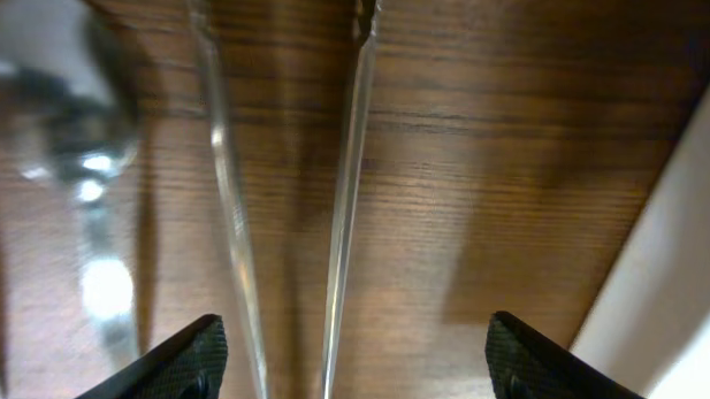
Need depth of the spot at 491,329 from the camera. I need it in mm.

The spot at 491,329 appears at a camera distance of 93 mm.

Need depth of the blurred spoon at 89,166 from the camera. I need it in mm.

The blurred spoon at 89,166 appears at a camera distance of 102 mm.

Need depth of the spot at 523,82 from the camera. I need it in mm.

The spot at 523,82 appears at a camera distance of 104 mm.

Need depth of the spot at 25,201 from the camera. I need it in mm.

The spot at 25,201 appears at a camera distance of 104 mm.

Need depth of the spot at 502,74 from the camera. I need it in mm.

The spot at 502,74 appears at a camera distance of 102 mm.

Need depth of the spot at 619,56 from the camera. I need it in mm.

The spot at 619,56 appears at a camera distance of 103 mm.

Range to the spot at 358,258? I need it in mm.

The estimated depth of the spot at 358,258 from the camera is 125 mm.

